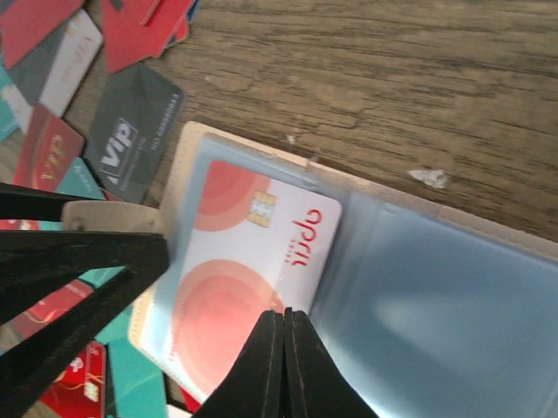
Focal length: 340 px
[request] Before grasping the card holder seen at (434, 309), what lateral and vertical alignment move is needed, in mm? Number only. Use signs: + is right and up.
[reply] 41, 9
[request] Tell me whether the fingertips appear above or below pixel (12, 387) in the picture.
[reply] above
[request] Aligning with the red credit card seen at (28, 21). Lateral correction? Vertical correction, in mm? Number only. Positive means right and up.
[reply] -153, 88
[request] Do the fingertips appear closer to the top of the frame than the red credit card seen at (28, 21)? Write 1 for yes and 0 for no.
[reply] 0
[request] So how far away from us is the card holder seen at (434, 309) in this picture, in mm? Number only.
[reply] 91
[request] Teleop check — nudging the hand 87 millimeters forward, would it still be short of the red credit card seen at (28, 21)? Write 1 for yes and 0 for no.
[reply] 1
